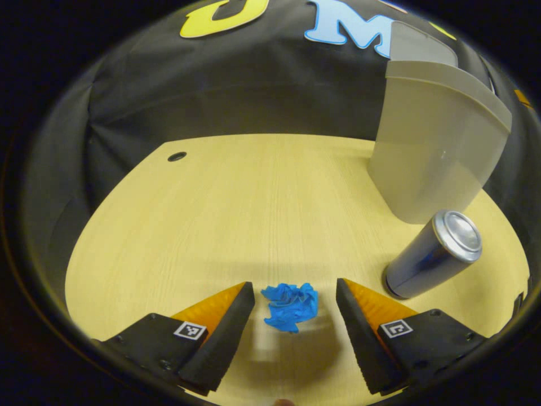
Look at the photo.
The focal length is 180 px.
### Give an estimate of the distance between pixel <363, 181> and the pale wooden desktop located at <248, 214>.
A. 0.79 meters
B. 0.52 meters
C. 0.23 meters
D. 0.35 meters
C

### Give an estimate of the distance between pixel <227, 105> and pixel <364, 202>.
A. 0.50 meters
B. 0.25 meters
A

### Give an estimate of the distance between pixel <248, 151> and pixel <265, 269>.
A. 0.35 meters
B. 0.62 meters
A

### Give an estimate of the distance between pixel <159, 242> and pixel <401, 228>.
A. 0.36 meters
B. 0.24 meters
A

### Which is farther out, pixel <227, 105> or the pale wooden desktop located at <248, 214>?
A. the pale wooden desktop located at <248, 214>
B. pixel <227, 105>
B

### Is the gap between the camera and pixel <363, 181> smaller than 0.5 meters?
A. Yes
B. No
A

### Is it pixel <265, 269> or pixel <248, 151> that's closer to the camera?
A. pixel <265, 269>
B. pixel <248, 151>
A

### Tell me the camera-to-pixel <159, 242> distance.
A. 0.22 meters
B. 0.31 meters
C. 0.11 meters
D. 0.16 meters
A

